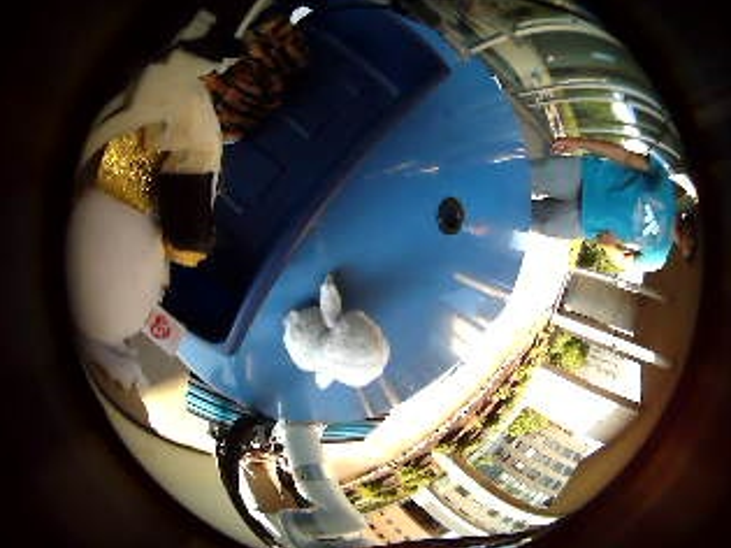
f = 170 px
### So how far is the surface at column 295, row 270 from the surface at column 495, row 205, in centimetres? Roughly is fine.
47 cm

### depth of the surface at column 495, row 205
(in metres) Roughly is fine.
0.35 m

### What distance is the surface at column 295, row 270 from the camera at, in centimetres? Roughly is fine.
22 cm

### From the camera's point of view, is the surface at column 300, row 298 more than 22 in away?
No

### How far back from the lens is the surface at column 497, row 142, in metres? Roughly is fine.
0.29 m

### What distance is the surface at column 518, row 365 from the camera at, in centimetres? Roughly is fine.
411 cm

